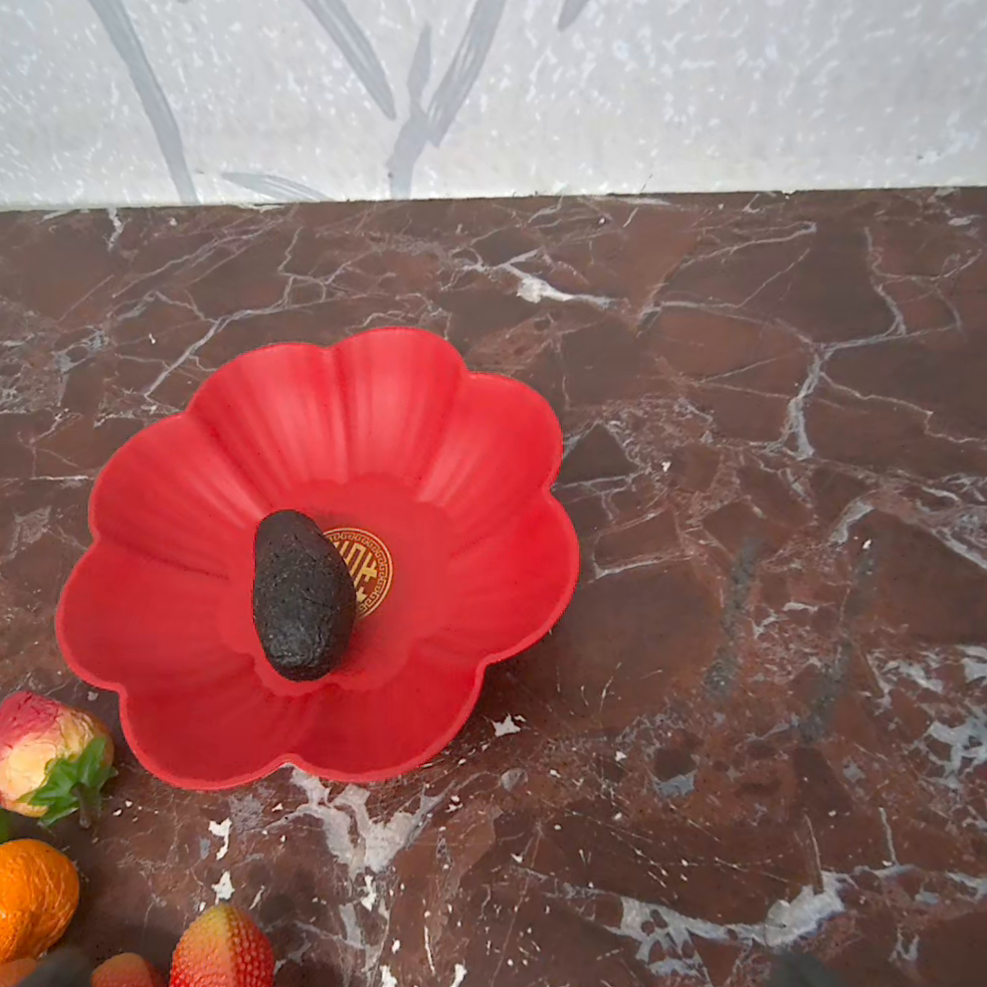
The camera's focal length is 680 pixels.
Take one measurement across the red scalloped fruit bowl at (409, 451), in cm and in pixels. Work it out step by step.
True size ≈ 24.6 cm
Edge pixels: (59, 602), (571, 525)
Size in pixels = √((571 - 59)² + (602 - 525)²) = 518 px
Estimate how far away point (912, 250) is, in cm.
42.3
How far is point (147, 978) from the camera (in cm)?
26.4
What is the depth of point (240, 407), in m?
0.394
